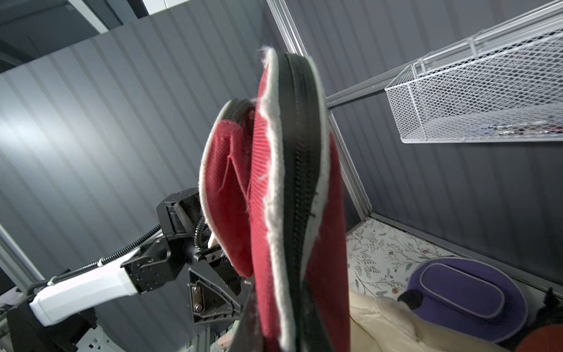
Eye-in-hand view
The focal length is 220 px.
Q1. Say which is nearer to the lens: pixel (x=490, y=93) or pixel (x=58, y=283).
A1. pixel (x=490, y=93)

Q2. Would you say pixel (x=169, y=72) or pixel (x=430, y=22) is farther from the camera?
A2. pixel (x=169, y=72)

Q3. What's the depth to pixel (x=396, y=296)? In mm, please. Just the number.
A3. 564

Q4. depth of pixel (x=379, y=284)
In mm, please. Just the number.
A4. 615

Q5. Pixel (x=137, y=164) — depth? In mm, please. Just the number.
A5. 680

Q6. Please determine how far apart pixel (x=58, y=283) and pixel (x=379, y=284) are. In mm, please. Just the number.
A6. 694

